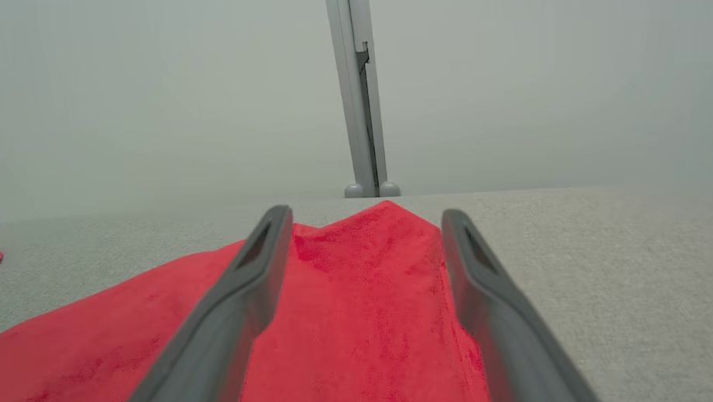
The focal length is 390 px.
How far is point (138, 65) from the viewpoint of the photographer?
2.286ft

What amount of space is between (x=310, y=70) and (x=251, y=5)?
0.440 ft

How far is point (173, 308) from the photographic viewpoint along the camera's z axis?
0.246 meters

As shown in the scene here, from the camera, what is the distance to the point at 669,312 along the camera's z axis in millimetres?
237

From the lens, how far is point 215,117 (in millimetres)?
721

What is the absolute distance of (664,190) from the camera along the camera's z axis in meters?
0.372

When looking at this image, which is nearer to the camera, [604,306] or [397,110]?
[604,306]

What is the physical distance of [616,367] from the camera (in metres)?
0.210

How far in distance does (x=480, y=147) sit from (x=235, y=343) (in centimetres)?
64.9

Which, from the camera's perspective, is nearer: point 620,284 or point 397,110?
point 620,284

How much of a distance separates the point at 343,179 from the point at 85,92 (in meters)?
0.526

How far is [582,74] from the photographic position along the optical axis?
0.572 metres

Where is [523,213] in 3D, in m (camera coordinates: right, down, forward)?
(0.163, 0.012, 0.367)

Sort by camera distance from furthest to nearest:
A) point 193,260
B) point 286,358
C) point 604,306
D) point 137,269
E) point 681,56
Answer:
1. point 681,56
2. point 137,269
3. point 193,260
4. point 604,306
5. point 286,358

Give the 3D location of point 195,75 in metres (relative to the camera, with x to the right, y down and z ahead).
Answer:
(-0.289, -0.225, 0.688)

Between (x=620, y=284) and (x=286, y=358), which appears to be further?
(x=620, y=284)

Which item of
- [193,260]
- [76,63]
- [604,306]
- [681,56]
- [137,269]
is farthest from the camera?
[76,63]

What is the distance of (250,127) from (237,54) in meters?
0.129

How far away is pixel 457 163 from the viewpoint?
68.3cm

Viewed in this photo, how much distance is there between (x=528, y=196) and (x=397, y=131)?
0.313m

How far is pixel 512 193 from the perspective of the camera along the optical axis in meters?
0.421

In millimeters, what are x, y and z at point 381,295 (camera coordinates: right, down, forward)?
(17, 64, 258)

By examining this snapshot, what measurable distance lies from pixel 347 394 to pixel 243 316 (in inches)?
6.13
